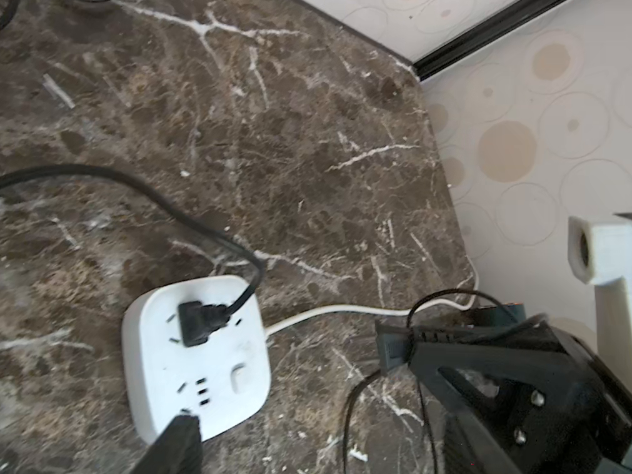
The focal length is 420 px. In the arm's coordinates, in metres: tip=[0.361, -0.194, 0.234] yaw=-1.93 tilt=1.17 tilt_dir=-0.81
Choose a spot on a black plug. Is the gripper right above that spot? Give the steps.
Black plug: at (202, 318)
Spot straight below the gripper: (25, 444)
Offset right in the image ≈ 0.075 m
Offset up in the image ≈ 0.071 m
Image right, in the arm's axes = (cos(yaw), sin(yaw)) = (cos(-1.93), sin(-1.93)) = (-0.352, -0.936)
Image up, in the arm's axes = (-sin(yaw), cos(yaw)) = (0.936, -0.352)
Move = offset right × image right + offset up × image up = 0.075 × (-0.352, -0.936) + 0.071 × (0.936, -0.352) = (0.040, -0.095) m
Target = tip + move = (0.361, -0.194) + (0.040, -0.095) = (0.401, -0.289) m
Length of the move = √(0.040² + (-0.095)²) = 0.103 m
Lined up (within 0.02 m)? 0.103 ≥ 0.02, so no
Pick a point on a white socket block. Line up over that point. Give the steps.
White socket block: at (210, 381)
Spot straight below the gripper: (25, 444)
Offset right in the image ≈ 0.092 m
Offset up in the image ≈ 0.036 m
Image right, in the arm's axes = (cos(yaw), sin(yaw)) = (cos(-1.93), sin(-1.93)) = (-0.352, -0.936)
Image up, in the arm's axes = (-sin(yaw), cos(yaw)) = (0.936, -0.352)
Move = offset right × image right + offset up × image up = 0.092 × (-0.352, -0.936) + 0.036 × (0.936, -0.352) = (0.001, -0.099) m
Target = tip + move = (0.361, -0.194) + (0.001, -0.099) = (0.362, -0.293) m
Length of the move = √(0.001² + (-0.099)²) = 0.099 m
Lined up already (within 0.02 m)? 0.099 ≥ 0.02, so no
